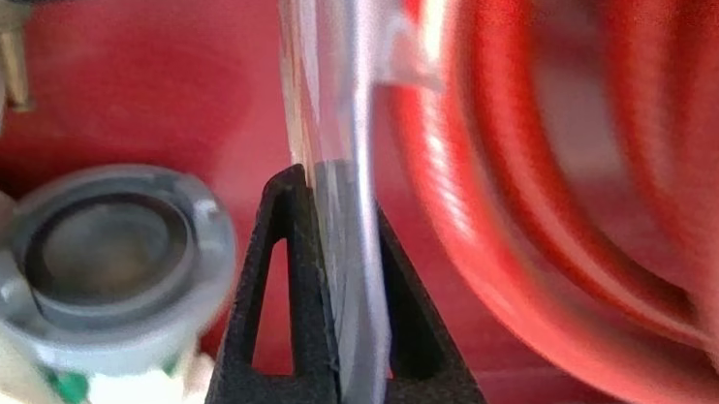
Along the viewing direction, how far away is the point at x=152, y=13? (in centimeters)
~23.7 centimeters.
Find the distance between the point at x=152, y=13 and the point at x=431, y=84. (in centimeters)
~13.1 centimeters.
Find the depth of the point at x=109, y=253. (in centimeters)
~26.7 centimeters.
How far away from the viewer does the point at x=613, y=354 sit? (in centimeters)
~22.1 centimeters.
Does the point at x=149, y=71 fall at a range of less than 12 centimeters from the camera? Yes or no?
No.
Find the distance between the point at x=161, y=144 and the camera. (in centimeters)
~28.7 centimeters.
